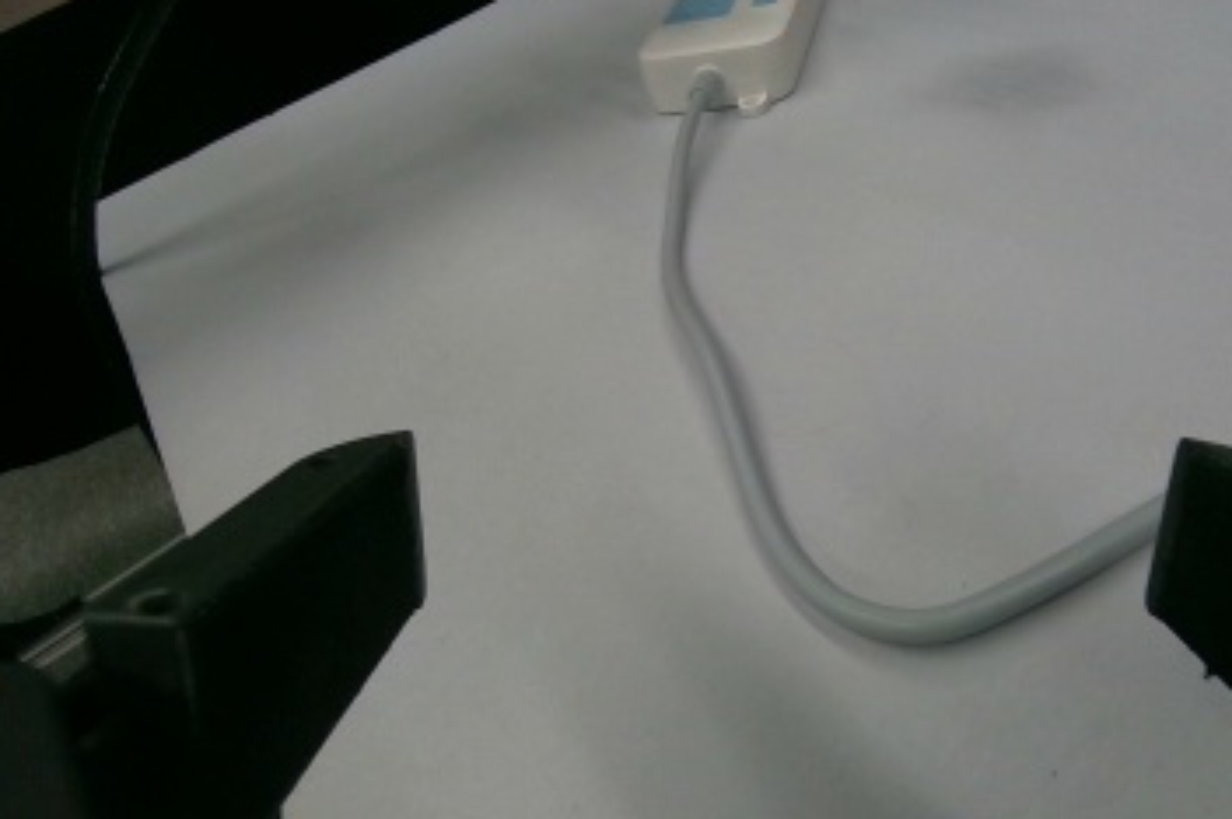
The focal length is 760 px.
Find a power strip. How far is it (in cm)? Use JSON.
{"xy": [736, 29], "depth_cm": 33.8}
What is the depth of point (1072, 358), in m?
0.202
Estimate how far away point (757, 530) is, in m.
0.191
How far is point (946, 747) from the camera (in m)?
0.149
